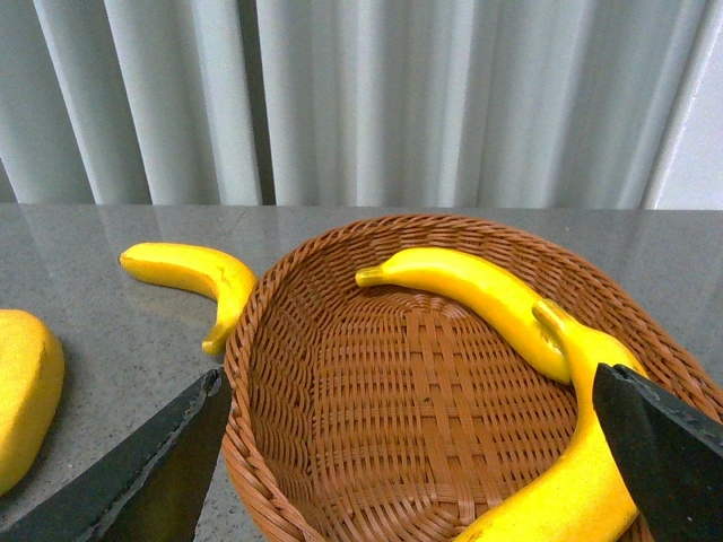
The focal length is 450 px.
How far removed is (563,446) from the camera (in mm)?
264

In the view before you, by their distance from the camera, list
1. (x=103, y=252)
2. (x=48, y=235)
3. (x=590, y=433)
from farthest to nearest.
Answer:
(x=48, y=235) > (x=103, y=252) > (x=590, y=433)

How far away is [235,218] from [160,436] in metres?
0.541

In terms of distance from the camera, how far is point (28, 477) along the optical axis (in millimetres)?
257

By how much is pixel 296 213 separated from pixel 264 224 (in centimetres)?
4.9

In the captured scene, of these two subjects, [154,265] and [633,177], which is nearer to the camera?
[154,265]

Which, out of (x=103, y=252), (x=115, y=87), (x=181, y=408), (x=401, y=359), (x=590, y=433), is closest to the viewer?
(x=181, y=408)

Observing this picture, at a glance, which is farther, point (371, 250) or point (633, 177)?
point (633, 177)

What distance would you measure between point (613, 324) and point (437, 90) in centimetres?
39.8

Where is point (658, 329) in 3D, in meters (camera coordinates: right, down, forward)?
(0.180, 0.032, 0.271)

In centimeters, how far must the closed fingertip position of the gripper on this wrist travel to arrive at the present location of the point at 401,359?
23.2

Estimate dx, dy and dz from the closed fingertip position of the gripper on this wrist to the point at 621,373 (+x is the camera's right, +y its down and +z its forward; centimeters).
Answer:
(4.8, -0.2, -0.4)

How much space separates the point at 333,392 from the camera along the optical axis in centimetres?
29.9

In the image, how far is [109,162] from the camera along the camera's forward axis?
24.15 inches

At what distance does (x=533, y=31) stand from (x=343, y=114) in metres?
0.252

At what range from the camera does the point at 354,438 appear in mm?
267

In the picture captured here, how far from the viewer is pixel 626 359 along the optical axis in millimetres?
252

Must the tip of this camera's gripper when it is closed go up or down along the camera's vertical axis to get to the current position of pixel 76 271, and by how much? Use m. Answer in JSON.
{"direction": "up", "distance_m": 0.028}

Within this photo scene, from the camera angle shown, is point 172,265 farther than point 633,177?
No

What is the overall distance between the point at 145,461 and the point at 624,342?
291 millimetres

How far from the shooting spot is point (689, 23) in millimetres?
527

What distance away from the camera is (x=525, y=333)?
311mm

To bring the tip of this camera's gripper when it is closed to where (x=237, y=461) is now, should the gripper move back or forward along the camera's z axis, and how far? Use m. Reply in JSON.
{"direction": "forward", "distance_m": 0.086}

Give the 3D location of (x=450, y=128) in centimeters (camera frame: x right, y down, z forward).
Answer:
(11.6, -19.6, 59.2)

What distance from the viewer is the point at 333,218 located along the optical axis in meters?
0.596

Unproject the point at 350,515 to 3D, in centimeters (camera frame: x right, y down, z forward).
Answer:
(-0.6, 12.0, 22.4)

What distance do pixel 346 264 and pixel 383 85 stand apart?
0.288 meters
